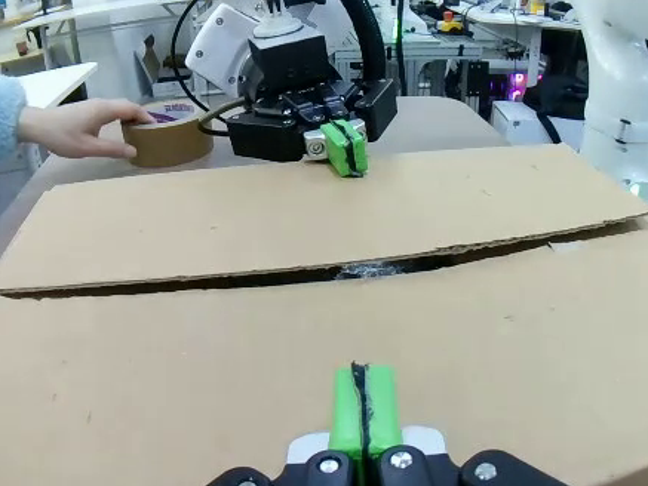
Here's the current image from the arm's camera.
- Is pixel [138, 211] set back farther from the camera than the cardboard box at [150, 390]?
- yes
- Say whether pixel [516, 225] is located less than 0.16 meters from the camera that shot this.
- no
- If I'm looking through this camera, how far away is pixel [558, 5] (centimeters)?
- Estimated at 201.2 centimeters.
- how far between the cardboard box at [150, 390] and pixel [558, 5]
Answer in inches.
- About 93.9 inches apart.
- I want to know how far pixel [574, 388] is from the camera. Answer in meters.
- Around 0.166 meters.
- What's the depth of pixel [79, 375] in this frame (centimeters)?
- I'd say 17.6 centimeters.
